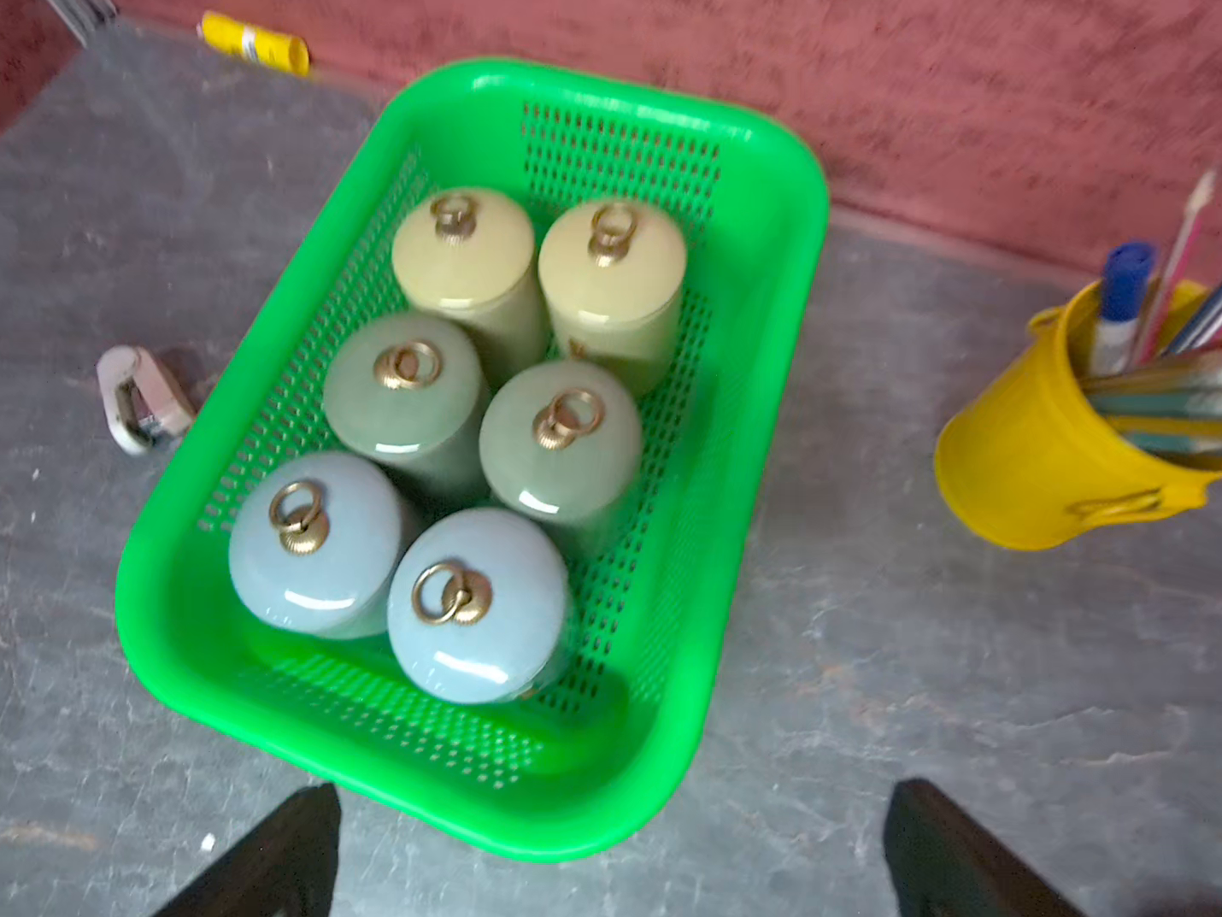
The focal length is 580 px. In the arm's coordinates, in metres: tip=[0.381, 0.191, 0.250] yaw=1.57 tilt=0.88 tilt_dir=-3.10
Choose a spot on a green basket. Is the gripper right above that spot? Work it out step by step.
Green basket: pixel (543, 778)
Where the gripper would land: (624, 792)
Offset right in the image ≈ -0.037 m
Offset up in the image ≈ 0.004 m
Image right, in the arm's axes = (cos(yaw), sin(yaw)) = (cos(1.57), sin(1.57)) = (0.001, 1.000)
Image up, in the arm's axes = (-sin(yaw), cos(yaw)) = (-1.000, 0.001)
Move = offset right * image right + offset up * image up = -0.037 * (0.001, 1.000) + 0.004 * (-1.000, 0.001) = (-0.004, -0.037) m
Target = tip + move = (0.381, 0.191) + (-0.004, -0.037) = (0.377, 0.154) m
Length of the move = sqrt((-0.004)^2 + (-0.037)^2) = 0.037 m
Lined up (within 0.02 m)? 0.037 >= 0.02, so no
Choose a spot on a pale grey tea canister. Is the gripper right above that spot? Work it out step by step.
Pale grey tea canister: pixel (326, 526)
Where the gripper would land: (624, 792)
Offset right in the image ≈ -0.136 m
Offset up in the image ≈ 0.101 m
Image right, in the arm's axes = (cos(yaw), sin(yaw)) = (cos(1.57), sin(1.57)) = (0.001, 1.000)
Image up, in the arm's axes = (-sin(yaw), cos(yaw)) = (-1.000, 0.001)
Move = offset right * image right + offset up * image up = -0.136 * (0.001, 1.000) + 0.101 * (-1.000, 0.001) = (-0.101, -0.136) m
Target = tip + move = (0.381, 0.191) + (-0.101, -0.136) = (0.280, 0.055) m
Length of the move = sqrt((-0.101)^2 + (-0.136)^2) = 0.169 m
Lined up (within 0.02 m)? 0.169 >= 0.02, so no
